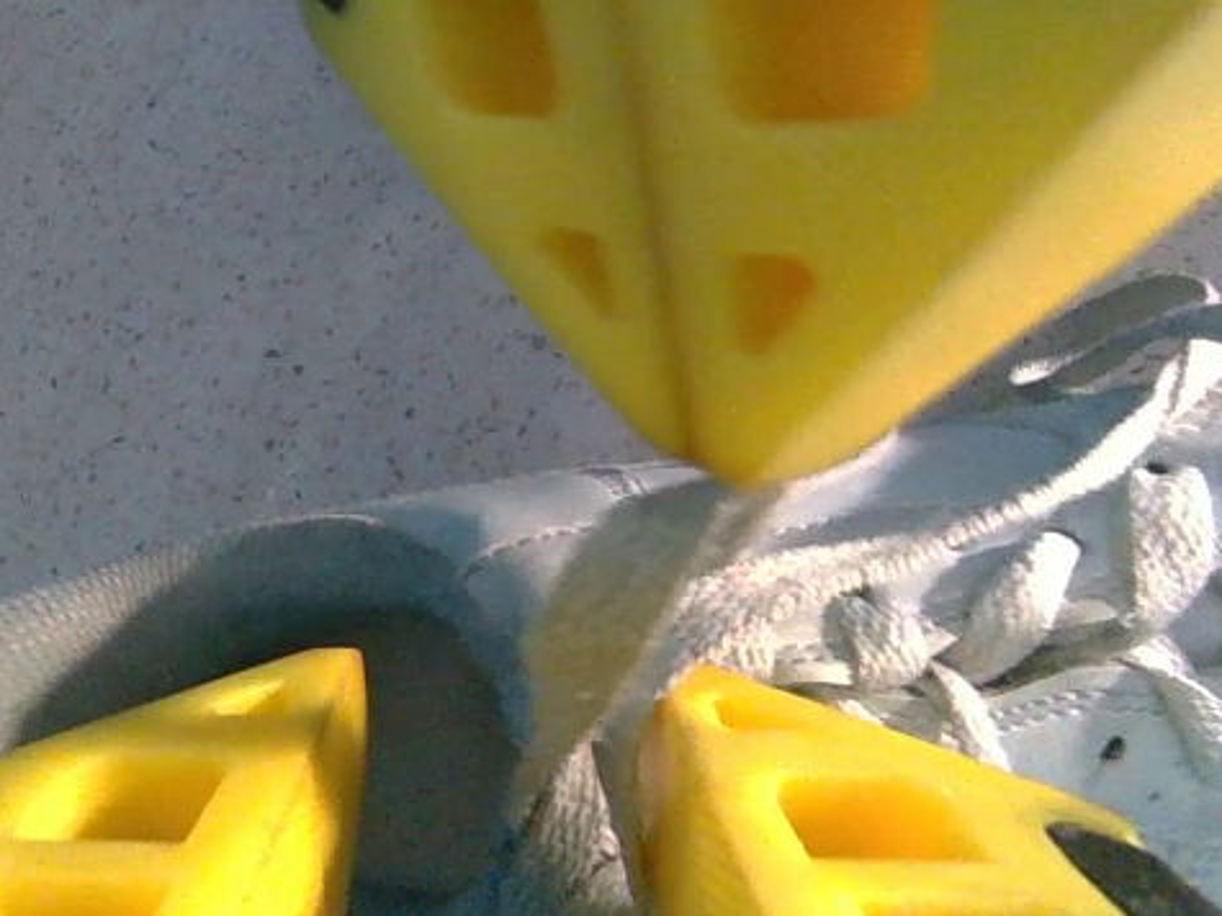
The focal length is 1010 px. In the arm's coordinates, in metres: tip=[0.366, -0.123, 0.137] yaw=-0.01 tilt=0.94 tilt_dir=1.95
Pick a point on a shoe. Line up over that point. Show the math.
Shoe: at (1045, 582)
Spot straight below the gripper: (554, 718)
Offset right in the image: about 0.047 m
Offset up in the image: about 0.013 m
Image right, in the arm's axes = (cos(yaw), sin(yaw)) = (cos(-0.01), sin(-0.01)) = (1.000, -0.010)
Image up, in the arm's axes = (-sin(yaw), cos(yaw)) = (0.010, 1.000)
Move = offset right * image right + offset up * image up = 0.047 * (1.000, -0.010) + 0.013 * (0.010, 1.000) = (0.047, 0.013) m
Target = tip + move = (0.366, -0.123) + (0.047, 0.013) = (0.413, -0.110) m
Length of the move = sqrt(0.047^2 + 0.013^2) = 0.049 m
Already lined up (within 0.02 m)? 0.049 >= 0.02, so no
